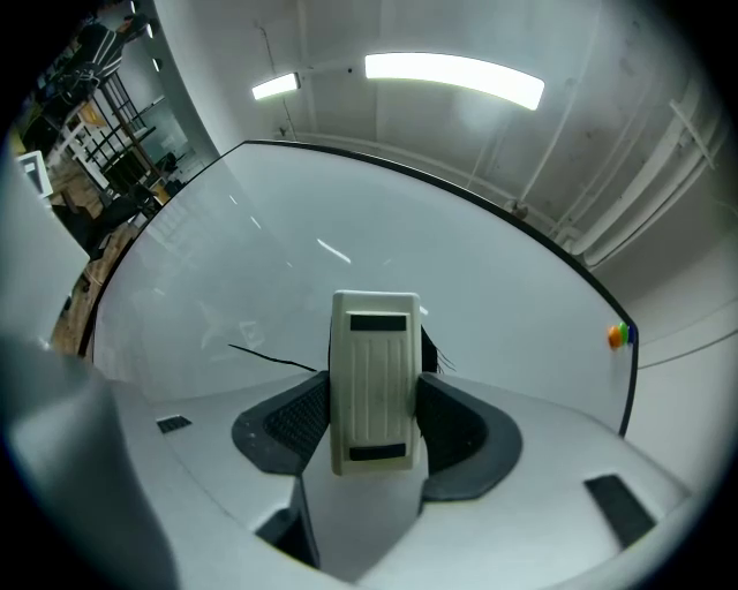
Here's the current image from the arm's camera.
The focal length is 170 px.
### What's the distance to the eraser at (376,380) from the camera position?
3.5 inches.

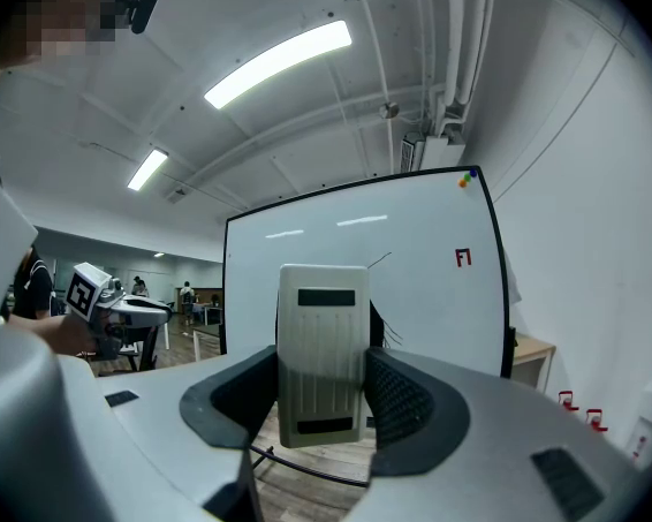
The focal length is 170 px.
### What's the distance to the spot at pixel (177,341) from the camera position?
138.6 inches.

